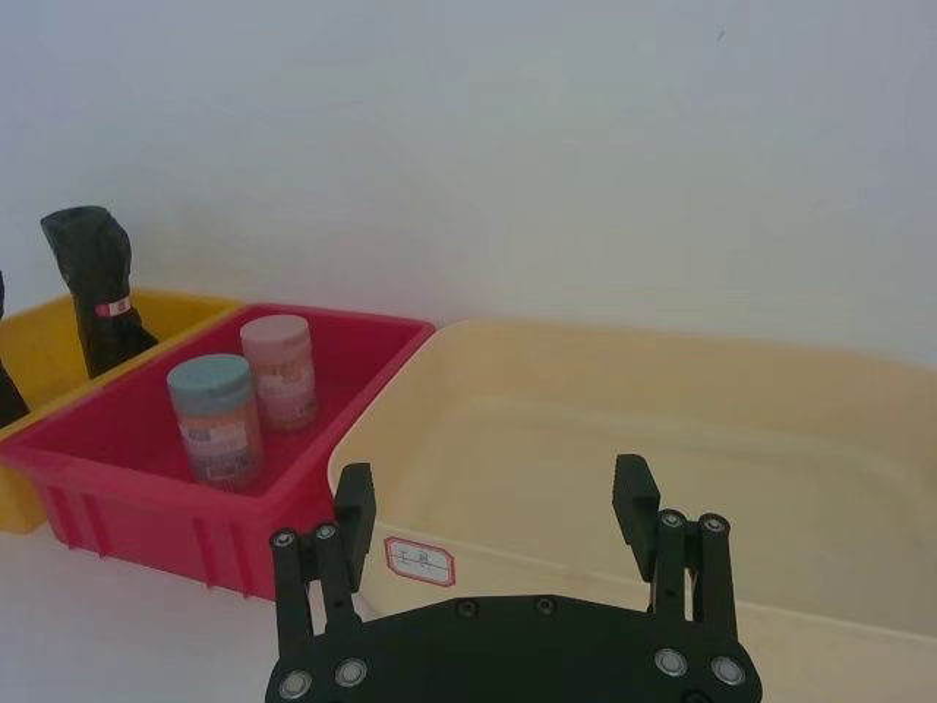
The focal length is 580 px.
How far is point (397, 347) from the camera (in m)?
0.48
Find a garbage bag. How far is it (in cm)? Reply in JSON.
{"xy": [90, 242], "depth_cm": 42.1}
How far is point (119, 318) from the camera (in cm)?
45.5
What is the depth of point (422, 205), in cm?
44.5
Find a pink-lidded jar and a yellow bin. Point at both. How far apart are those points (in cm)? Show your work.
Pink-lidded jar: pixel (274, 340), depth ≈ 41.3 cm
Yellow bin: pixel (40, 347), depth ≈ 50.3 cm
Offset in the image plane ≈ 23.9 cm
Depth offset = 50.3 - 41.3 = 9.0 cm
Total distance = sqrt(offset in the image plane^2 + depth offset^2) = sqrt(23.9^2 + 9.0^2) = 25.5 cm
